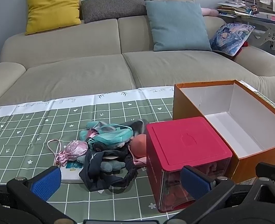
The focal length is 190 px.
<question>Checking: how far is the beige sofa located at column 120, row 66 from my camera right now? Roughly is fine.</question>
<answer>101 cm</answer>
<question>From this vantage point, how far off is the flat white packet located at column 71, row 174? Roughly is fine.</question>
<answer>37 cm</answer>
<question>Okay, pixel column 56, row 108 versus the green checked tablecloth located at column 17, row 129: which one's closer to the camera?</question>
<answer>the green checked tablecloth located at column 17, row 129</answer>
